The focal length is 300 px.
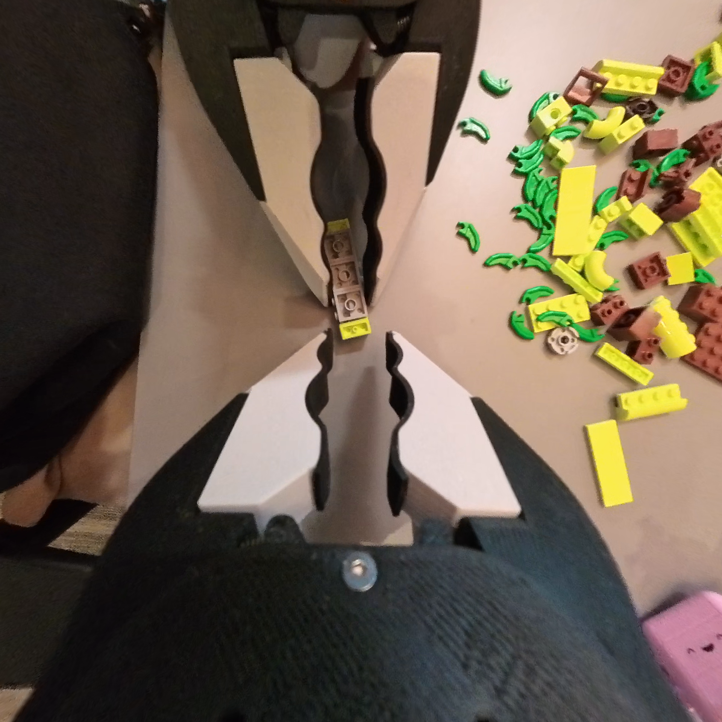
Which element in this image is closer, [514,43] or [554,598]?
[554,598]

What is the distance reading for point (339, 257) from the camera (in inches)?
6.58

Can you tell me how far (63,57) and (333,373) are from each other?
196 millimetres

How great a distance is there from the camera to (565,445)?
0.177 m

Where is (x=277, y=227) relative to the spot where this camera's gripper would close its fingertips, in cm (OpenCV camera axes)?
(-3.6, -4.3, -2.3)

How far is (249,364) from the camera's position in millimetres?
177

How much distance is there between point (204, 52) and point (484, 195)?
0.145m

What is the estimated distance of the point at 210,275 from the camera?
0.577ft

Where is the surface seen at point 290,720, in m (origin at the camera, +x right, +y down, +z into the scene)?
(-0.009, 0.043, 0.037)

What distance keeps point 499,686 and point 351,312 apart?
147 mm

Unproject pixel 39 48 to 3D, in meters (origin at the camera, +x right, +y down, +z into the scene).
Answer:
(-0.143, -0.139, 0.134)

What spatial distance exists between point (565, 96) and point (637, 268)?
0.344 feet

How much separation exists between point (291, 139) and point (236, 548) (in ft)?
0.412

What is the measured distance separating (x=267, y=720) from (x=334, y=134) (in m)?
0.221

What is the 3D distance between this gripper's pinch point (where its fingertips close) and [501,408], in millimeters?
96

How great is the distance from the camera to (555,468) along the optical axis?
0.584 feet

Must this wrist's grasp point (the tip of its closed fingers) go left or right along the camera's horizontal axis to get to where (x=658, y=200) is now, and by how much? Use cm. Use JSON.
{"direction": "right", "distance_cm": 17.0}

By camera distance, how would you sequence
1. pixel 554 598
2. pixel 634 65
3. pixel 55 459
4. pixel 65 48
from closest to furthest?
pixel 554 598 → pixel 65 48 → pixel 634 65 → pixel 55 459

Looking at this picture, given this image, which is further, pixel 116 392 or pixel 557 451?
pixel 116 392

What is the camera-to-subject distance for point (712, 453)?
17.7 centimetres

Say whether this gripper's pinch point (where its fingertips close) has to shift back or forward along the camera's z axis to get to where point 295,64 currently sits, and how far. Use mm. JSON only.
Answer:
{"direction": "back", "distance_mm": 38}

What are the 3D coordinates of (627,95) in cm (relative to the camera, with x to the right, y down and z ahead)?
(14.8, -14.7, 16.8)

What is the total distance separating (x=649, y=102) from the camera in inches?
6.60

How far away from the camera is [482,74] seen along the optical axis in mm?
169

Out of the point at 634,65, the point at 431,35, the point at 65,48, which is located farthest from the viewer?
the point at 634,65

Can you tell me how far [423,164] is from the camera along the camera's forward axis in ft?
0.406

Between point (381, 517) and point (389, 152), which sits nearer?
point (389, 152)
